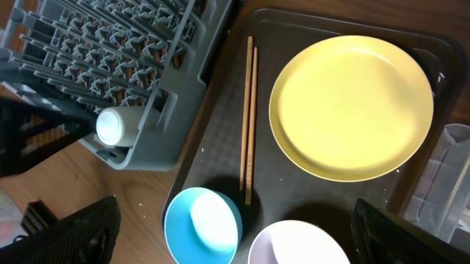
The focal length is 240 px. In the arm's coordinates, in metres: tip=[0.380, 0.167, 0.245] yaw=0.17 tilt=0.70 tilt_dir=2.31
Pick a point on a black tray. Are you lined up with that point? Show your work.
Black tray: at (294, 195)
Spot straight below the gripper: (309, 181)
Offset right in the image ≈ -0.020 m
Offset up in the image ≈ -0.019 m
Image right, in the arm's axes = (cos(yaw), sin(yaw)) = (cos(0.17), sin(0.17)) = (0.986, 0.169)
Image up, in the arm's axes = (-sin(yaw), cos(yaw)) = (-0.169, 0.986)
Move = offset right × image right + offset up × image up = -0.020 × (0.986, 0.169) + (-0.019) × (-0.169, 0.986) = (-0.017, -0.022) m
Target = tip + move = (0.380, 0.167) + (-0.017, -0.022) = (0.363, 0.145) m
Distance to move = √((-0.017)² + (-0.022)²) = 0.028 m
Lined up (within 0.02 m)? 0.028 ≥ 0.02, so no
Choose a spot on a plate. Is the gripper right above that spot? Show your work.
Plate: at (351, 105)
Spot straight below the gripper: (309, 181)
Offset right in the image ≈ 0.057 m
Offset up in the image ≈ 0.099 m
Image right, in the arm's axes = (cos(yaw), sin(yaw)) = (cos(0.17), sin(0.17)) = (0.986, 0.169)
Image up, in the arm's axes = (-sin(yaw), cos(yaw)) = (-0.169, 0.986)
Move = offset right × image right + offset up × image up = 0.057 × (0.986, 0.169) + 0.099 × (-0.169, 0.986) = (0.039, 0.107) m
Target = tip + move = (0.380, 0.167) + (0.039, 0.107) = (0.419, 0.274) m
Distance to move = √(0.039² + 0.107²) = 0.114 m
Lined up (within 0.02 m)? 0.114 ≥ 0.02, so no
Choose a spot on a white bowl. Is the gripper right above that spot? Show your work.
White bowl: at (292, 242)
Spot straight below the gripper: (309, 181)
Offset right in the image ≈ -0.022 m
Offset up in the image ≈ -0.077 m
Image right, in the arm's axes = (cos(yaw), sin(yaw)) = (cos(0.17), sin(0.17)) = (0.986, 0.169)
Image up, in the arm's axes = (-sin(yaw), cos(yaw)) = (-0.169, 0.986)
Move = offset right × image right + offset up × image up = -0.022 × (0.986, 0.169) + (-0.077) × (-0.169, 0.986) = (-0.009, -0.080) m
Target = tip + move = (0.380, 0.167) + (-0.009, -0.080) = (0.371, 0.087) m
Distance to move = √((-0.009)² + (-0.080)²) = 0.081 m
Lined up (within 0.02 m)? 0.081 ≥ 0.02, so no
